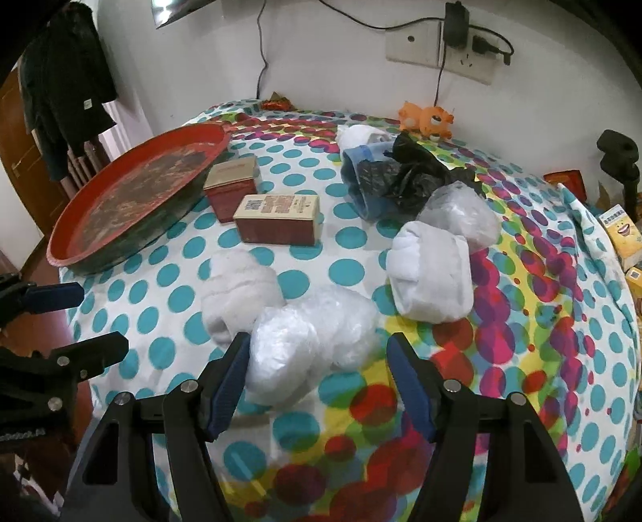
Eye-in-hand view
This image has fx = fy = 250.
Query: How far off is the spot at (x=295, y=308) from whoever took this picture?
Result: 11.5 cm
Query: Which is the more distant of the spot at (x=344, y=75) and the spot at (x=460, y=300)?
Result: the spot at (x=344, y=75)
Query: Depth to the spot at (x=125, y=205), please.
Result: 26.4 cm
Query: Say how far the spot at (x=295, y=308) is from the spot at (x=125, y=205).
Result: 32.7 cm
